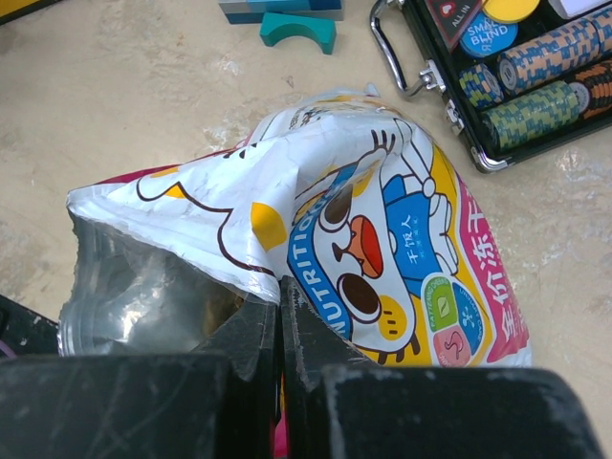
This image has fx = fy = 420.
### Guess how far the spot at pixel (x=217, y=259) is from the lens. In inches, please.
The depth is 5.1 in.

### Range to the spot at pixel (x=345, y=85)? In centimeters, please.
Estimated at 43.7 cm.

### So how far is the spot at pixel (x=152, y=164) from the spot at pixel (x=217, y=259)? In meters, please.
Somewhere around 0.377 m.

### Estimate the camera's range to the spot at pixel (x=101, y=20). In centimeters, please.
Somewhere near 49.5 cm.

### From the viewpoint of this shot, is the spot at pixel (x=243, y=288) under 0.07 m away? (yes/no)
no

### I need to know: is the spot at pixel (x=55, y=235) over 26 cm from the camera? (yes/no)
yes

